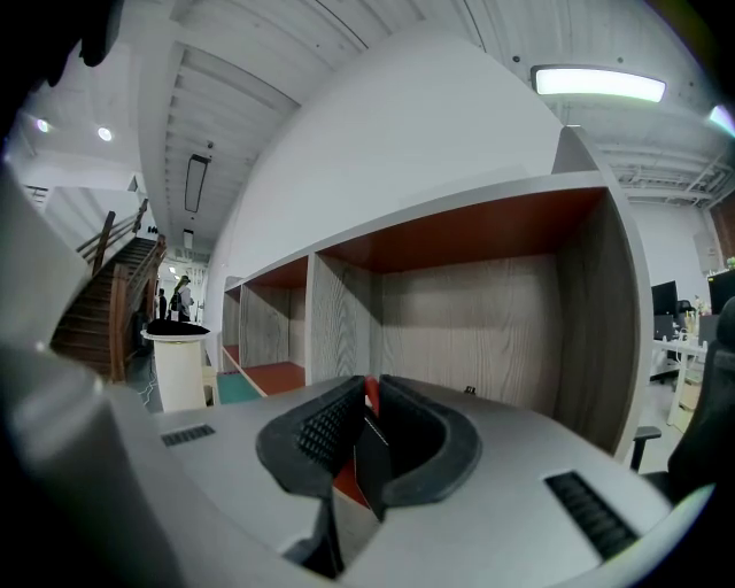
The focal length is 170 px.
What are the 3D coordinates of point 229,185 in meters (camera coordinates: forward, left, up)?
(1.776, 1.994, 1.470)

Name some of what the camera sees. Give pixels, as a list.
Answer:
- notebook (370, 465)

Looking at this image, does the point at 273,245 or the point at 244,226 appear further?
the point at 244,226

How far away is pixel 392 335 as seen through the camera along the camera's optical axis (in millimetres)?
262

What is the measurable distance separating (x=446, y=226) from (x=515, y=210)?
0.050 metres

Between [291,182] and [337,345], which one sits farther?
[291,182]

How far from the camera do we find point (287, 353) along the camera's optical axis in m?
0.437

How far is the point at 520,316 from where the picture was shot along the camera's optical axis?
0.163 metres

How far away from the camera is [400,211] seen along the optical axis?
0.397ft

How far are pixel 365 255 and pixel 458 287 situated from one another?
0.126 metres

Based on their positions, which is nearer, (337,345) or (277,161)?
(337,345)

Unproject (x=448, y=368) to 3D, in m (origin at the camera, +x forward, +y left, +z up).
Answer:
(0.207, -0.100, -0.101)

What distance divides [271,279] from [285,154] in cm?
89.2

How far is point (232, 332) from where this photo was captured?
1.807 ft

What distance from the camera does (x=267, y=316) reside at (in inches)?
15.89

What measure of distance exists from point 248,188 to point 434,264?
184.0 cm

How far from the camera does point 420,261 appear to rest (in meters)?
0.211

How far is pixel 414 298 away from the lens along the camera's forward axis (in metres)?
0.247
